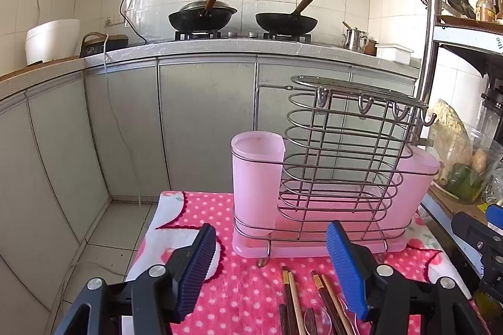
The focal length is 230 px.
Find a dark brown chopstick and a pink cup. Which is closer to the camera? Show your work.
Dark brown chopstick: at (308, 317), depth ≈ 22.2 cm
Pink cup: at (256, 181), depth ≈ 24.7 cm
Comparison: 22.2 < 24.7
Answer: dark brown chopstick
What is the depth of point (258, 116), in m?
0.906
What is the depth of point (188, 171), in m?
0.986
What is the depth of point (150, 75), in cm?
75.3
